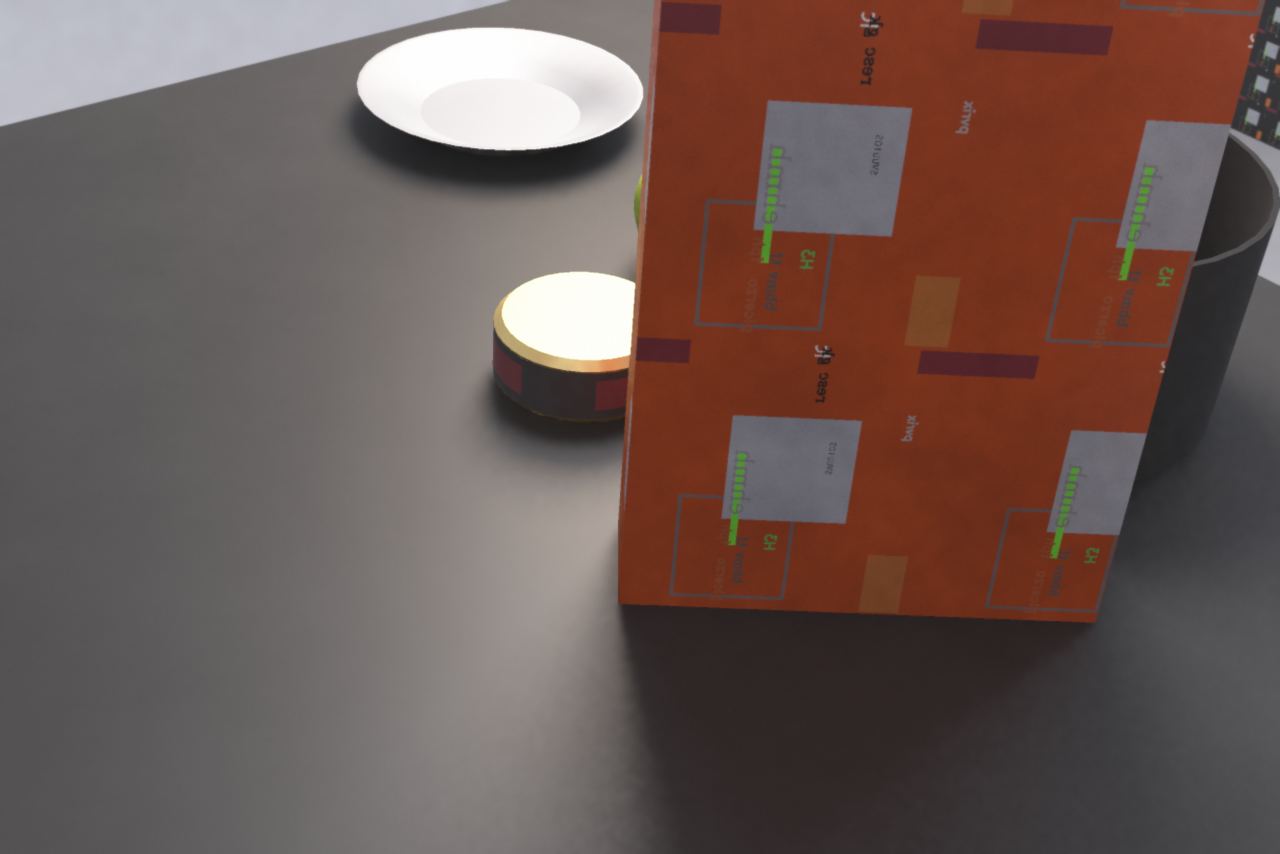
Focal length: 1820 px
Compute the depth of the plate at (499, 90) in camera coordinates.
About 111.3 cm from the camera.

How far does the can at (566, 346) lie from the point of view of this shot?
The depth is 82.5 cm.

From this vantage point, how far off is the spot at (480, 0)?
It's 333.7 cm away.

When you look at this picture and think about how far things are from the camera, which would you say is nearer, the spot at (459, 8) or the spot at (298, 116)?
The spot at (298, 116) is closer to the camera.

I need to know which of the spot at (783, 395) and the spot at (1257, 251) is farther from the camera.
The spot at (1257, 251) is further.

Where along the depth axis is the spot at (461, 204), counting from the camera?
The depth is 100.0 cm.

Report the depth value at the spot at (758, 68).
The spot at (758, 68) sits about 60.0 cm away.

